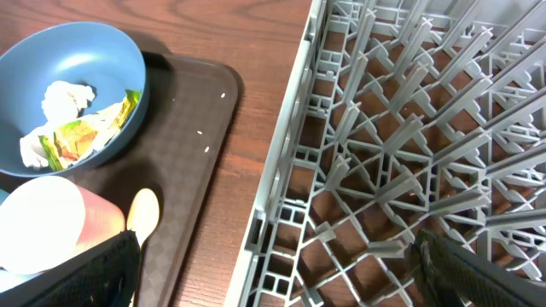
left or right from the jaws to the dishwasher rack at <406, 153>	right
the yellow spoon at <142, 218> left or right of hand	left
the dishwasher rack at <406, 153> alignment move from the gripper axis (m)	0.144 right; 0.052 down
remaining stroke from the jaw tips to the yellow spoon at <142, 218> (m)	0.166
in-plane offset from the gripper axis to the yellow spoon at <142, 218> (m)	0.137 left; 0.116 down
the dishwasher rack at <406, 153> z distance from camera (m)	0.295
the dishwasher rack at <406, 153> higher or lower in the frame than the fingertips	higher
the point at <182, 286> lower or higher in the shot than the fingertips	lower
